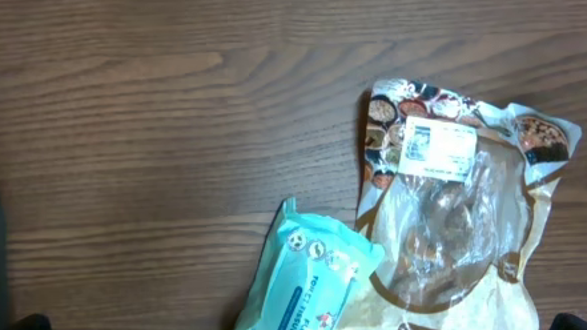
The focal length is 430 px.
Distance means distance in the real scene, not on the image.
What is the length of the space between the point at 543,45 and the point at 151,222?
1.083 feet

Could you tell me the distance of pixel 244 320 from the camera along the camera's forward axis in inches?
11.33

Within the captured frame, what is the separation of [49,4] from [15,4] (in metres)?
0.03

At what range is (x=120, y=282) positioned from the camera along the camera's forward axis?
30.3 cm

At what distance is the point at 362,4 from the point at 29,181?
0.926 ft

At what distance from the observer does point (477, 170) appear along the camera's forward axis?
0.996ft

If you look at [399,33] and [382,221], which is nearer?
[382,221]

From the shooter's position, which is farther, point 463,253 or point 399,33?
point 399,33

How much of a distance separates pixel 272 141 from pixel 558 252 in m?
0.23

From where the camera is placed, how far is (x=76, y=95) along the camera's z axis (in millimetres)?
315

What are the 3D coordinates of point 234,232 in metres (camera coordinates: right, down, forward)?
(-0.043, 0.049, 0.314)

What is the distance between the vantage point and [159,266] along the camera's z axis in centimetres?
30.7

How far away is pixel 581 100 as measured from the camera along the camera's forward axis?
0.35m

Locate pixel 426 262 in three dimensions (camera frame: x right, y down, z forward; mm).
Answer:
(92, 68, 302)

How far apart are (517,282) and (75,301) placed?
0.32 metres

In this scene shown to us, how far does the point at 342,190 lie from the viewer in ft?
1.06

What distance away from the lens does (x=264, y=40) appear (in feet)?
1.09

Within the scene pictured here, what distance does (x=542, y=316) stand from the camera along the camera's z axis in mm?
327

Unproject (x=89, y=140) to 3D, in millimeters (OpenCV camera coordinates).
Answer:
(-150, -18, 312)

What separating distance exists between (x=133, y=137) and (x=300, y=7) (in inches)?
6.28

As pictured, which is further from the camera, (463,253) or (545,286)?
(545,286)
